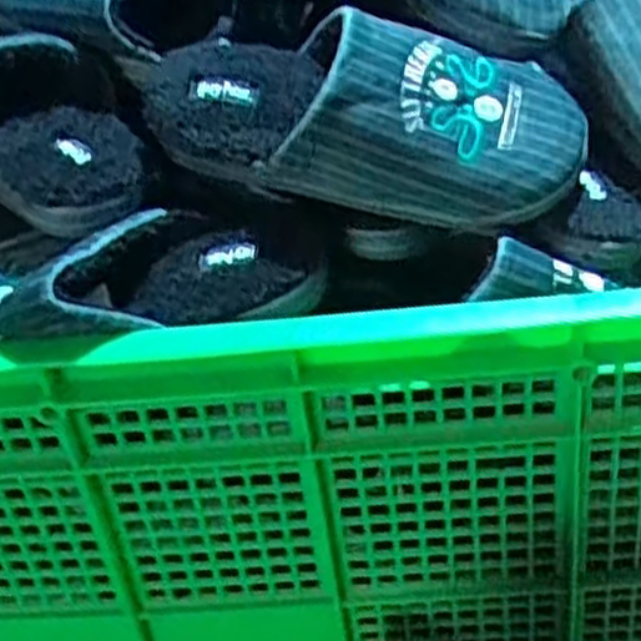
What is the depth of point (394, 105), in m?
0.523
